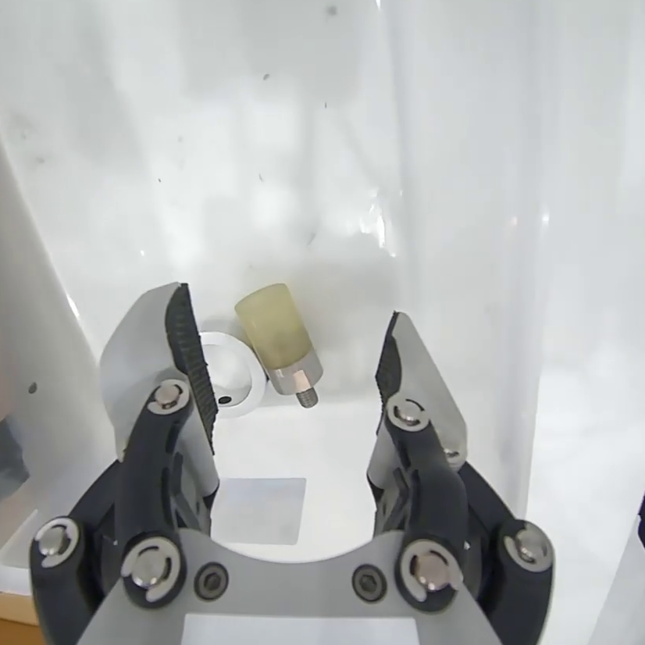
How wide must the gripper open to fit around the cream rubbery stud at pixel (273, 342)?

about 1.0 inches

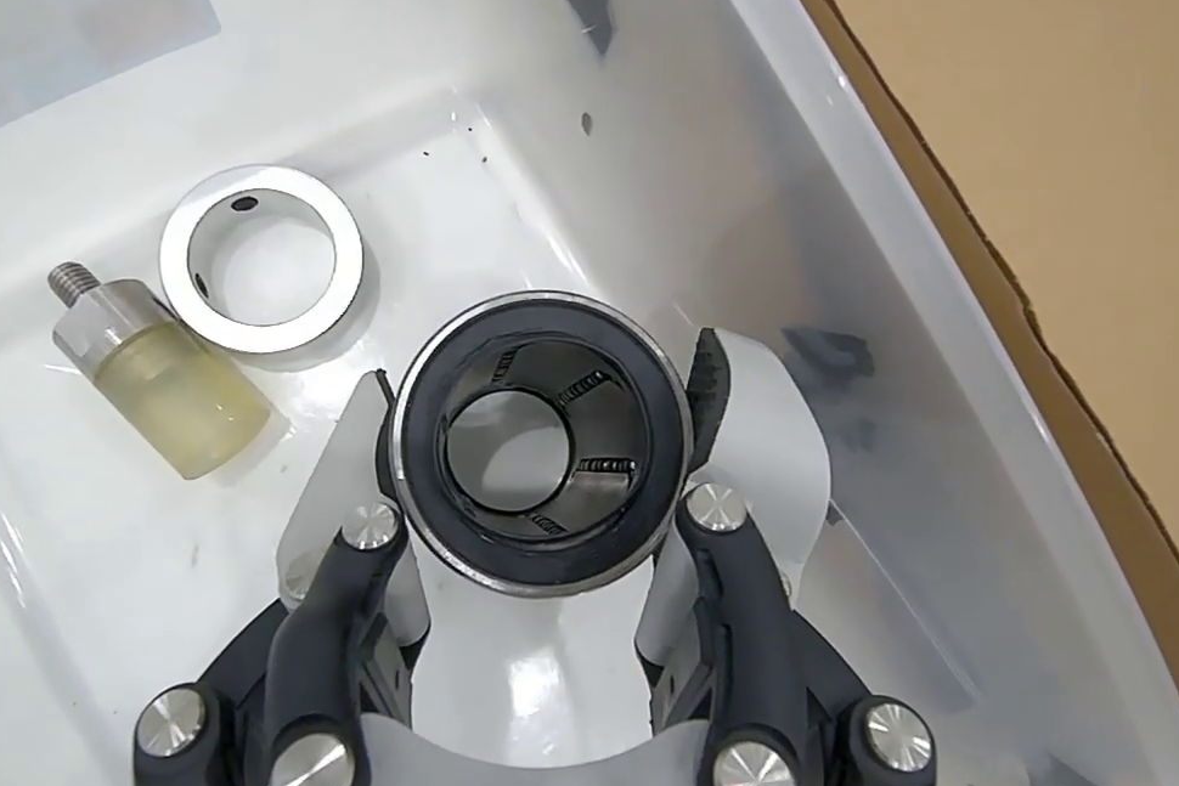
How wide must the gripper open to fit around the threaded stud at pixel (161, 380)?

about 0.9 inches

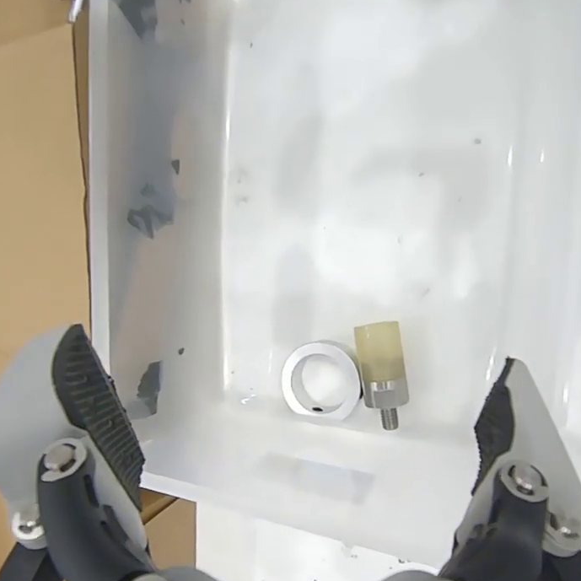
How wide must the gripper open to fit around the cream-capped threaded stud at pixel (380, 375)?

about 1.0 inches

